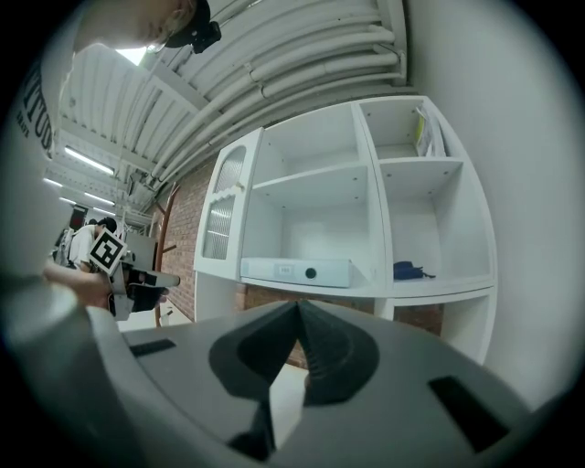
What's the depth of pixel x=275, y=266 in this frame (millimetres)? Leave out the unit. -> 350
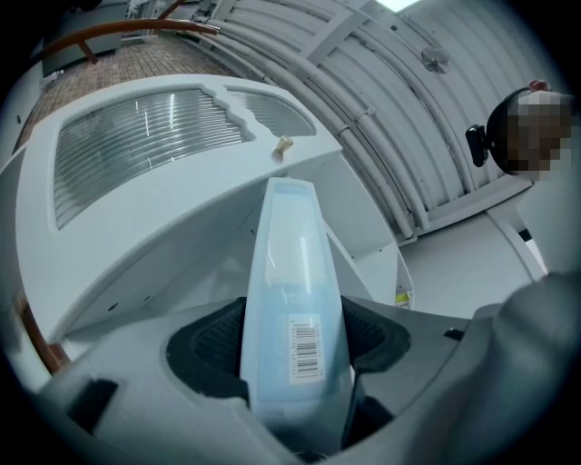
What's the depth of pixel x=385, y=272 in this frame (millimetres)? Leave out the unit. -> 370
